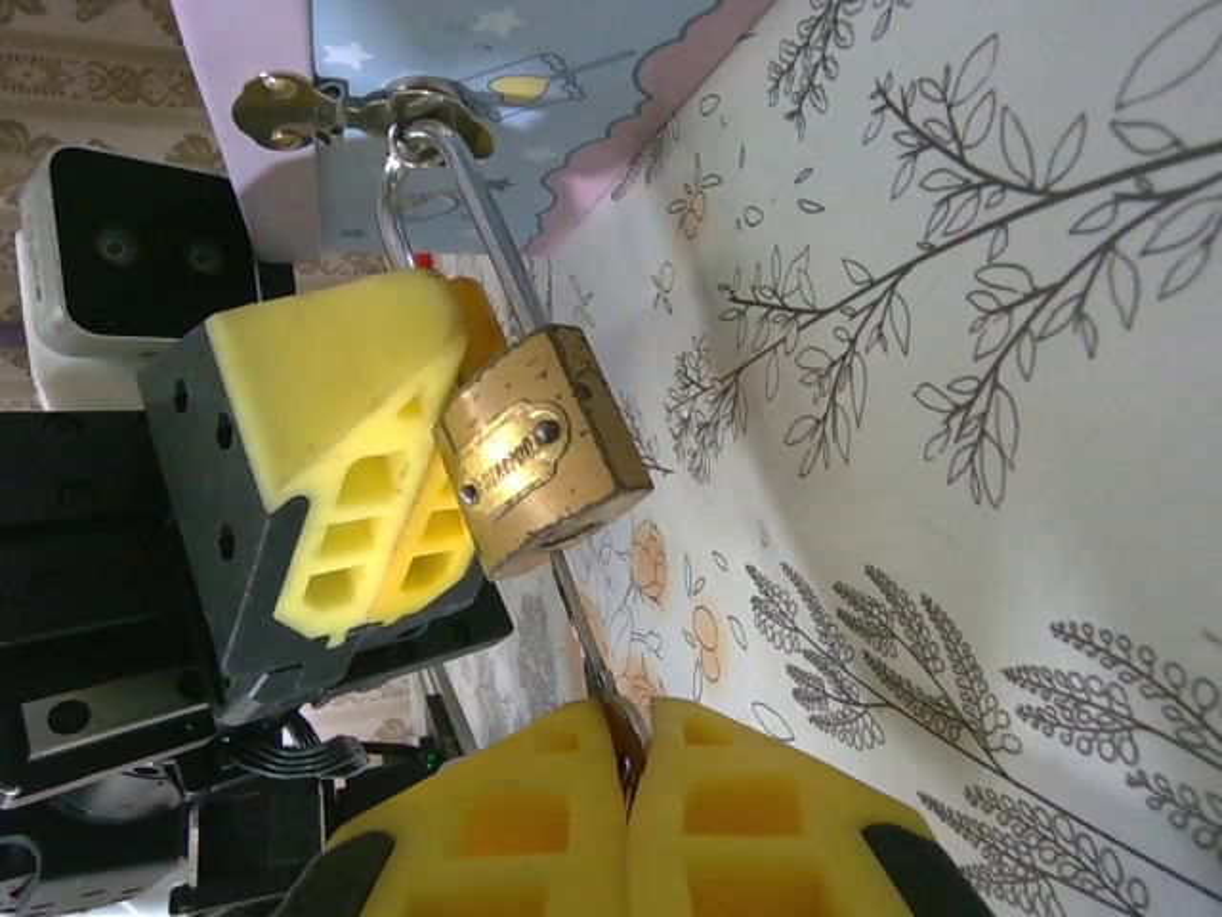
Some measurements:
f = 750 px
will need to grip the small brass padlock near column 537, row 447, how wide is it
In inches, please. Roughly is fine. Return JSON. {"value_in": 1}
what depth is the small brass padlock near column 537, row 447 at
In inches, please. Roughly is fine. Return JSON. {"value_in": 4}
